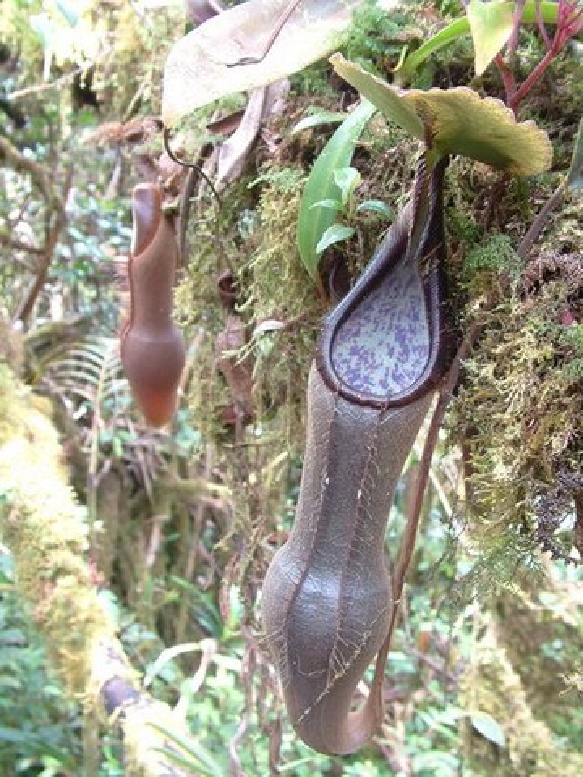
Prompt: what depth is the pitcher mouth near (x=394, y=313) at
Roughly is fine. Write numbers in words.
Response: thirty-eight centimetres

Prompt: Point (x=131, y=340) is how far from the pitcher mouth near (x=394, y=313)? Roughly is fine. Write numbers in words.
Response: twenty-two centimetres

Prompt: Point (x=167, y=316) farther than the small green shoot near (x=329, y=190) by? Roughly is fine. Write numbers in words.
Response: sixteen centimetres

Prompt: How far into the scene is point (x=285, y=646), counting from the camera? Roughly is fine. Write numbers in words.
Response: thirty-eight centimetres

